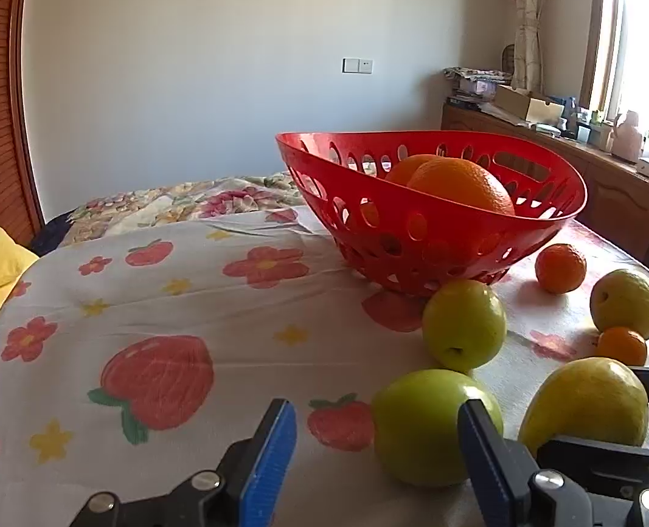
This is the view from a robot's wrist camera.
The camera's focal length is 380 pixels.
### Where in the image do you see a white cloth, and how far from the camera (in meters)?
x=168, y=335, 0.228 m

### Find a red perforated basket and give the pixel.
x=443, y=237

